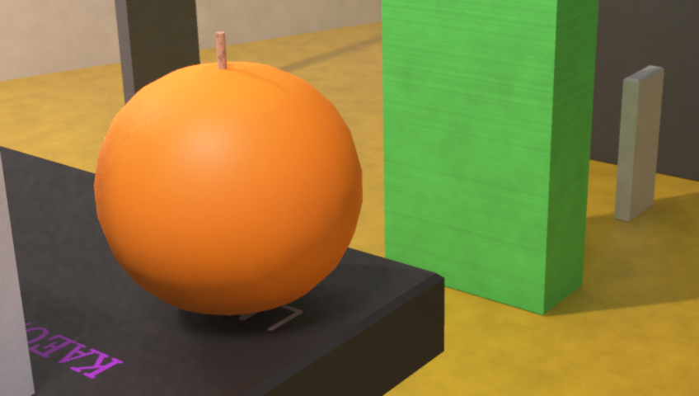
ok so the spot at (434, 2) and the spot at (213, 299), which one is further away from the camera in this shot spot at (434, 2)
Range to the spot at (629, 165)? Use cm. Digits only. 217.0
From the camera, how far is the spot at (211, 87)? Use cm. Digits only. 30.2
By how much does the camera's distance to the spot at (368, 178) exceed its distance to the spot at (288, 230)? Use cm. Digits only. 218.2
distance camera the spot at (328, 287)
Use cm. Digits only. 34.5
